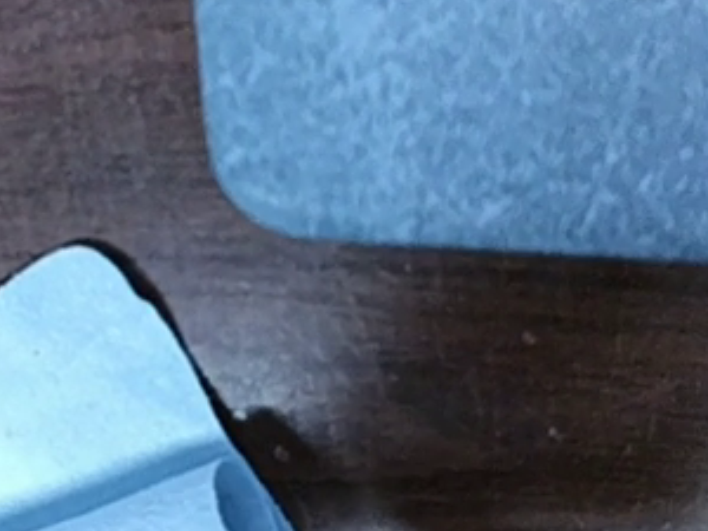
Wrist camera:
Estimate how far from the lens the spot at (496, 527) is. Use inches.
4.0 inches from the camera.
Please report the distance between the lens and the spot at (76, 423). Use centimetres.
Somewhere near 11.1 centimetres.
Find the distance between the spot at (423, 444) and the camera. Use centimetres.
10.1 centimetres or so.
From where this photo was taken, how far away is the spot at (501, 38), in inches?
Close to 2.1 inches.
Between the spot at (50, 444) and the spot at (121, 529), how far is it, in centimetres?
It comes to 1.9 centimetres.
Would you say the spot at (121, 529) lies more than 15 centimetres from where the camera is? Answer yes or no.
No
